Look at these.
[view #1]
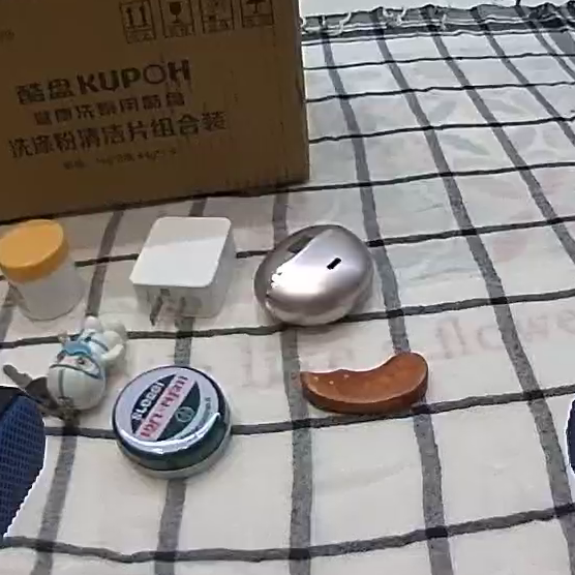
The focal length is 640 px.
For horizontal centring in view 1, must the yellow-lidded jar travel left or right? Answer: right
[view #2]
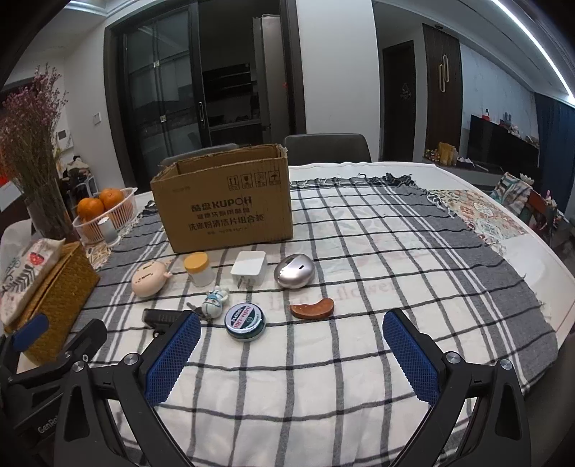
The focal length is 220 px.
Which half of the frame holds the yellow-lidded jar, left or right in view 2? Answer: left
